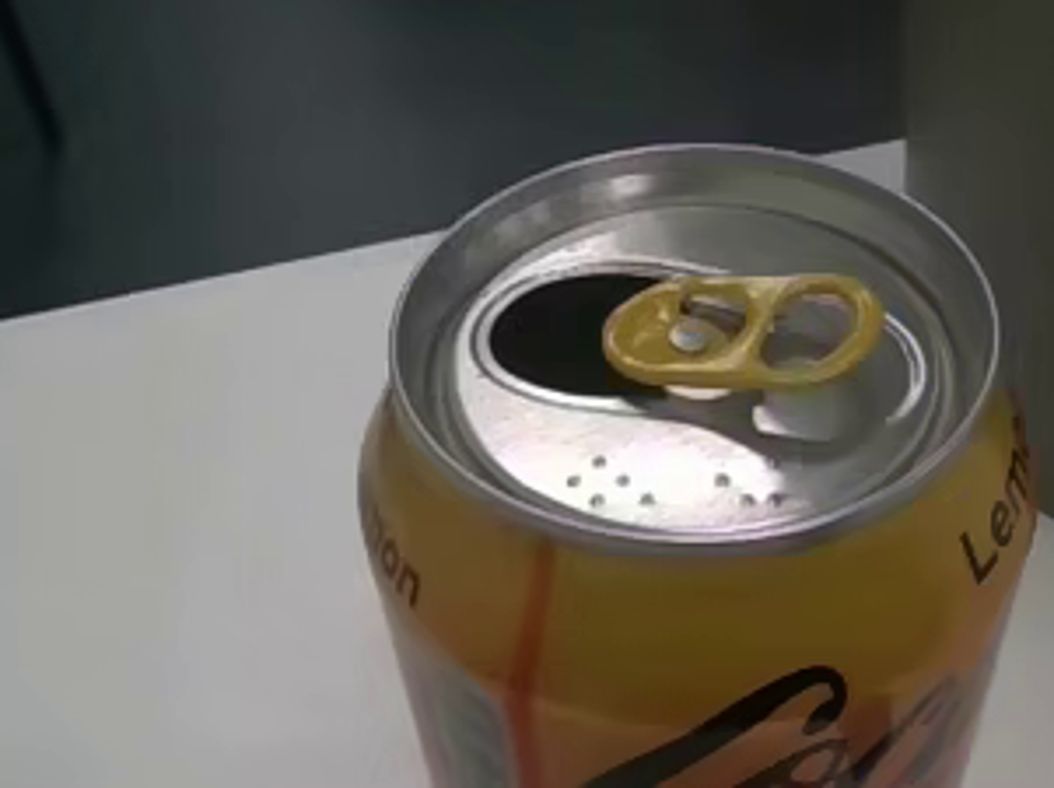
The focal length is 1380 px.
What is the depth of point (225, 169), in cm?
162.7
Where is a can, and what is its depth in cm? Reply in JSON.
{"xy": [695, 663], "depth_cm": 11.3}
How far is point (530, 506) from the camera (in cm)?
11.3
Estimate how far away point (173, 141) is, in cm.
167.6
